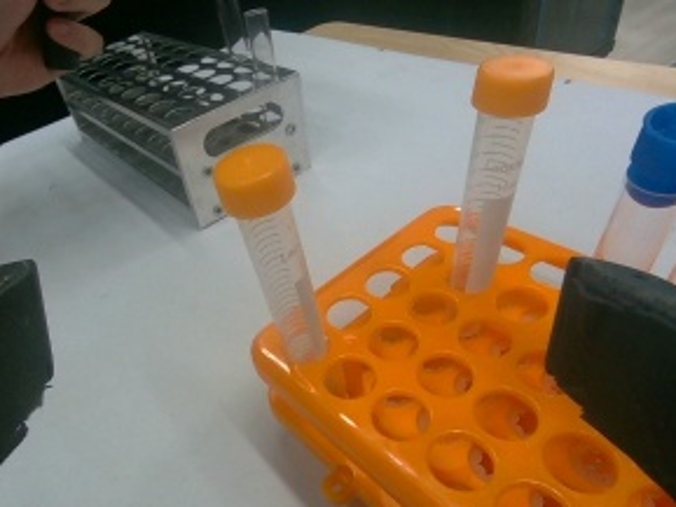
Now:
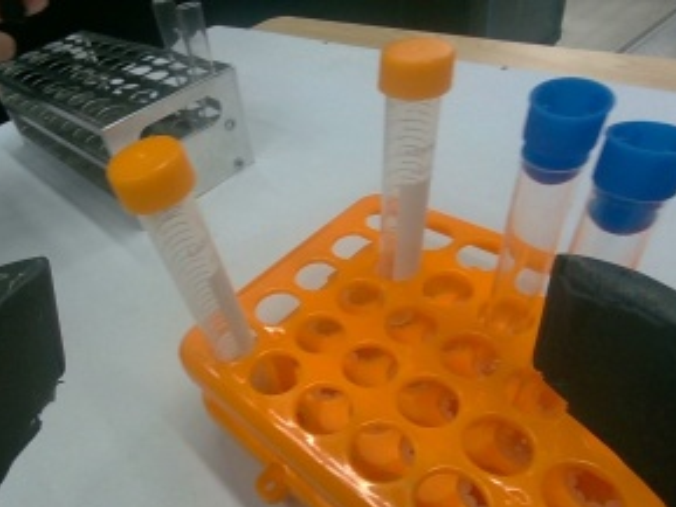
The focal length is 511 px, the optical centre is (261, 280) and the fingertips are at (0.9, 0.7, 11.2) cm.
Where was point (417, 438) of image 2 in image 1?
[496, 450]
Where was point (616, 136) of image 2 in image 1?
out of view
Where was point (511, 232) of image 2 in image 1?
[603, 252]
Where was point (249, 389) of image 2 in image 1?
[323, 391]
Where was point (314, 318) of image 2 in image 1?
[385, 325]
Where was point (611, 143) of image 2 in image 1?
out of view
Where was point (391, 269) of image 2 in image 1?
[464, 282]
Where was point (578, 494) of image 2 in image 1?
out of view
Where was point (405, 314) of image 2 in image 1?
[474, 326]
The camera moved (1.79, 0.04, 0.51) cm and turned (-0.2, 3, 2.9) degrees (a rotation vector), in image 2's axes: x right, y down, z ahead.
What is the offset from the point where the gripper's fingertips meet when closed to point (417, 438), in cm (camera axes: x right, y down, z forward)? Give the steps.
In image 1: (496, 450)
Lens distortion: small
Without the rotation = (496, 450) rotated by (0.2, -3, -2.9) degrees = (472, 433)
Disparity in x = 472 - 417 = 55 px
Pixels from centre = 472 - 261 = 211 px
Depth = (focal length × move right - pixels from centre × move ahead) / disparity = (511 × 1.79 - 211 × 0.51) / 55 = (914.69 - 107.61) / 55 = 807.08 / 55 = 14.7 cm
Right of the camera = (x - centre x) × depth / focal length = (417 - 261) × 14.7 / 511 = 4.5 cm
Down from the camera = (y - centre y) × depth / focal length = (438 - 280) × 14.7 / 511 = 4.5 cm
From the fingertips = (right, down, depth) - fingertips = (4.5, 4.5, 14.7) - (0.9, 0.7, 11.2) = (3.6, 3.8, 3.5) cm
Between the fingers? no
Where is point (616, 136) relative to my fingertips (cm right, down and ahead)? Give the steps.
In image 1: out of view, so can't triangulate
Depth by eye ≈ 10.4 cm
Right of the camera = (x - centre x) × depth / focal length = (616 - 261) × 10.4 / 511 = 7.2 cm
Down from the camera = (y - centre y) × depth / focal length = (136 - 280) × 10.4 / 511 = -2.9 cm
From the fingertips = (right, down, depth) - fingertips = (7.2, -2.9, 10.4) - (0.9, 0.7, 11.2) = (6.3, -3.6, -0.8) cm
Between the fingers? no
